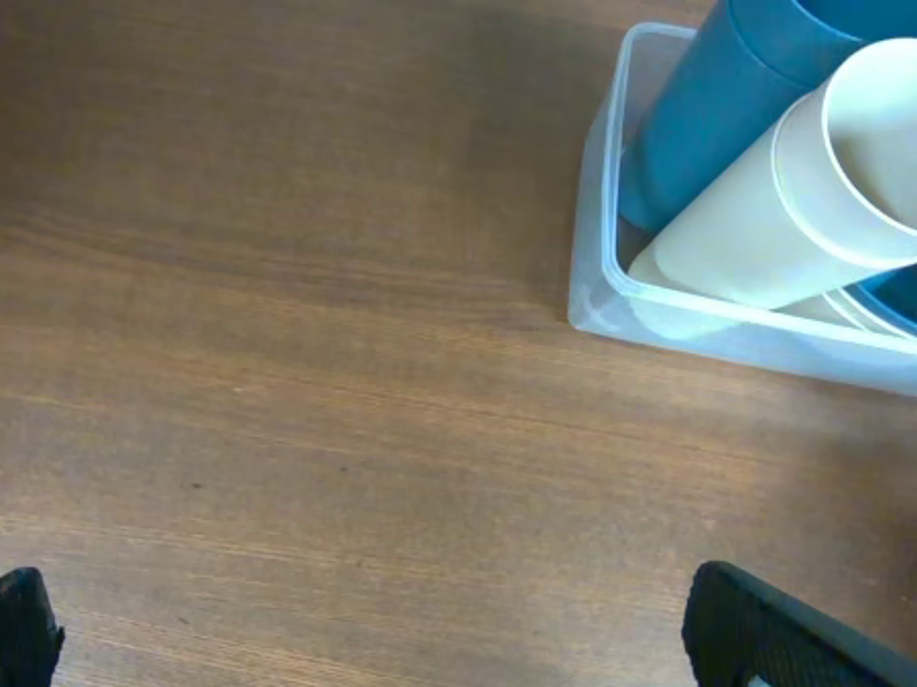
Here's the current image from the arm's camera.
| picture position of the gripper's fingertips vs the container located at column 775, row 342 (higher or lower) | lower |
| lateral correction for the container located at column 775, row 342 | right |
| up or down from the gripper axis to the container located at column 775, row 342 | down |
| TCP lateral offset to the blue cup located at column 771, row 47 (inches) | right by 7.2 |
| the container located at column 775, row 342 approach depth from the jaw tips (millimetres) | 284 |
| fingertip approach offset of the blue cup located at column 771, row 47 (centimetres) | 26.5 |
